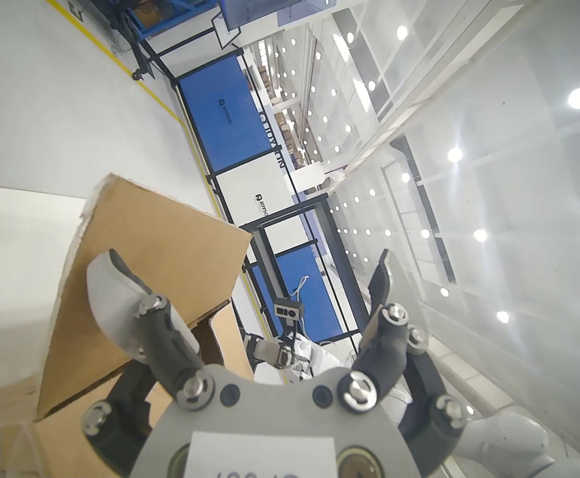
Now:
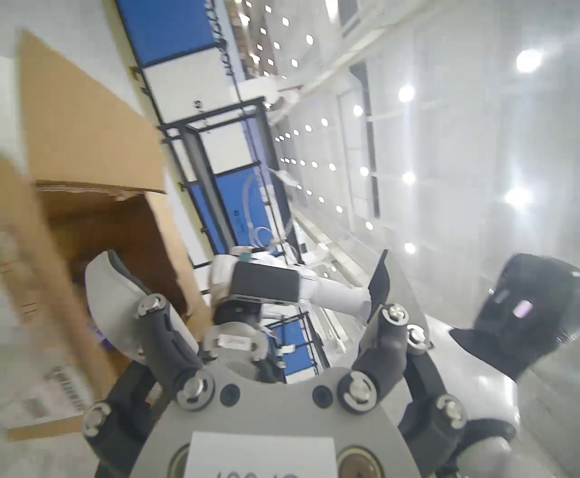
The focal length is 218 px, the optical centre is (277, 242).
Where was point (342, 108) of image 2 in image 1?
[388, 178]
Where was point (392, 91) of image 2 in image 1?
[438, 155]
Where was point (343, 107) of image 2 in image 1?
[389, 177]
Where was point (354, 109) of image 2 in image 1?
[401, 176]
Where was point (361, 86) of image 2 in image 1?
[405, 156]
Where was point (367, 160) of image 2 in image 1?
[426, 221]
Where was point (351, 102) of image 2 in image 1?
[398, 172]
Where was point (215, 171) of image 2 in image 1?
[274, 252]
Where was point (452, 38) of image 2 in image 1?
[491, 96]
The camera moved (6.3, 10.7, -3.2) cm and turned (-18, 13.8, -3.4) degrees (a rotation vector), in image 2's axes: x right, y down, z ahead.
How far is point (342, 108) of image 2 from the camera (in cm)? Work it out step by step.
Same point in image 1: (388, 178)
Lens distortion: small
Corrected for the turn = (388, 178) rotated by (18, -13.8, 3.4) degrees = (344, 110)
Parallax in x = 344 - 342 = 2 px, too small to triangulate
Estimated depth ≈ 479.3 cm
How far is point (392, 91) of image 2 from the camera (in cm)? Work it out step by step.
Same point in image 1: (438, 155)
Lens distortion: too large to triangulate
Estimated depth ≈ 385.7 cm
